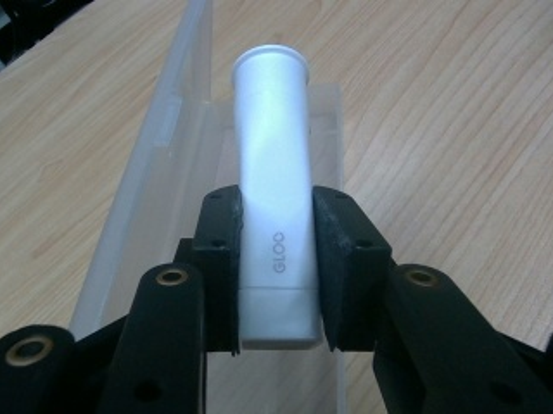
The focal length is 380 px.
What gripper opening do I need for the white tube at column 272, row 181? 1.8cm.
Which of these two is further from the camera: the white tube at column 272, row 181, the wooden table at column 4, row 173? The wooden table.
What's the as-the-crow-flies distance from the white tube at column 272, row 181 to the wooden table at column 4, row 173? 24.8cm.
